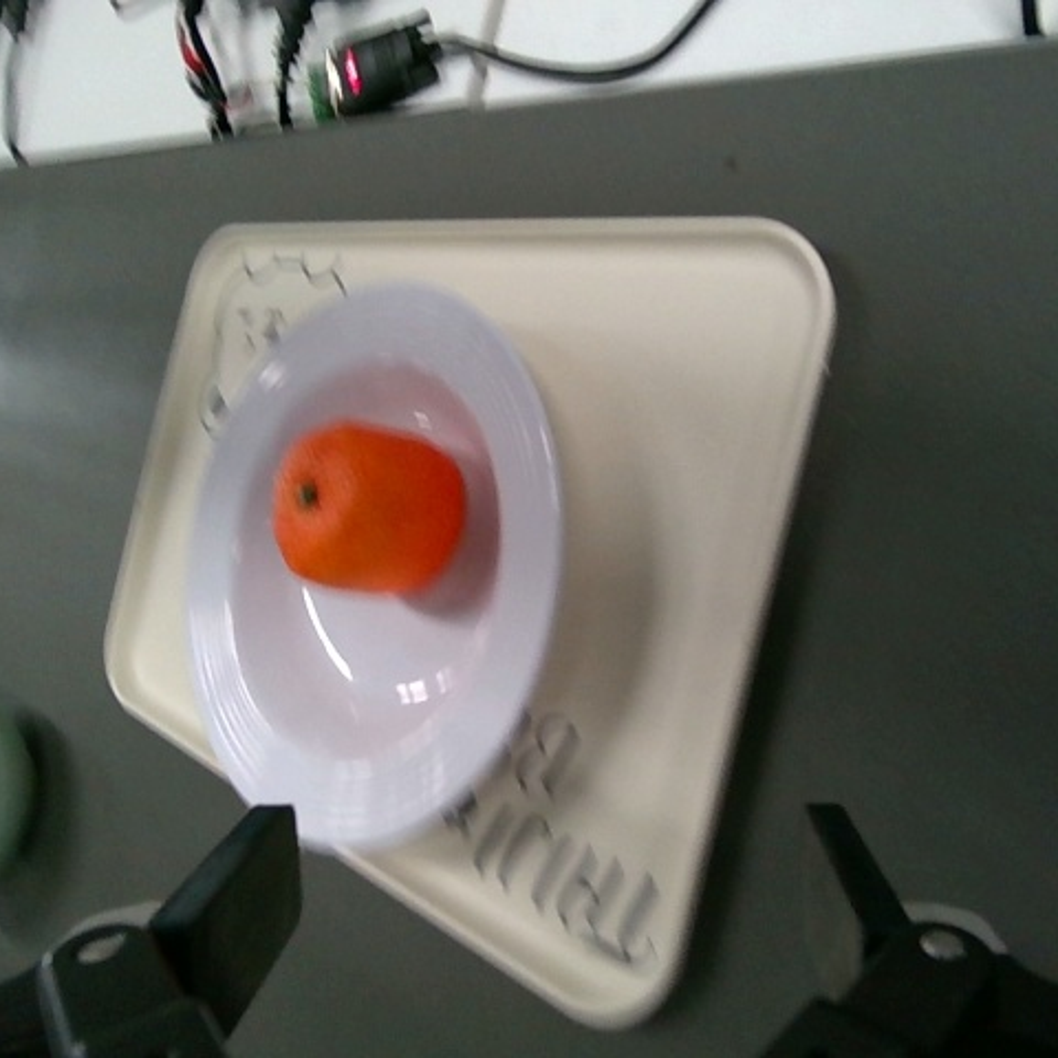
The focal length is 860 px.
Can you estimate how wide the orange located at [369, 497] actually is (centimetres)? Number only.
7.3
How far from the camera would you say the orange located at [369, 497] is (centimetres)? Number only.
30.8
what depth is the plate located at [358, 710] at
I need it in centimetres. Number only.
36.9
